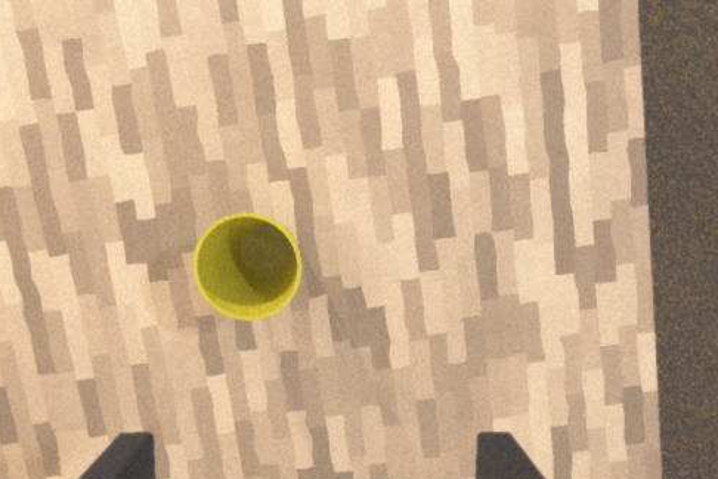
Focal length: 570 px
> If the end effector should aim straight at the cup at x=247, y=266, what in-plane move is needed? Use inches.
3 in to the left and 0 in up, then it's aligned.
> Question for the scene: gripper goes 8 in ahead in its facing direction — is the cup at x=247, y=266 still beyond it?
yes
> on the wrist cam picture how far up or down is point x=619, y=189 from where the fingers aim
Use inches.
Should be 3 in up.
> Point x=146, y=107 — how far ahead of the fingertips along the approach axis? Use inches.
Looks like 15 in.
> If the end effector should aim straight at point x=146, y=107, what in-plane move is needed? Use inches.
That's 6 in to the left and 6 in up.
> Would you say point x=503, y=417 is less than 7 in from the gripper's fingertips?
no
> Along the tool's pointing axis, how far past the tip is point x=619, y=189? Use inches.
14 in along the approach axis.
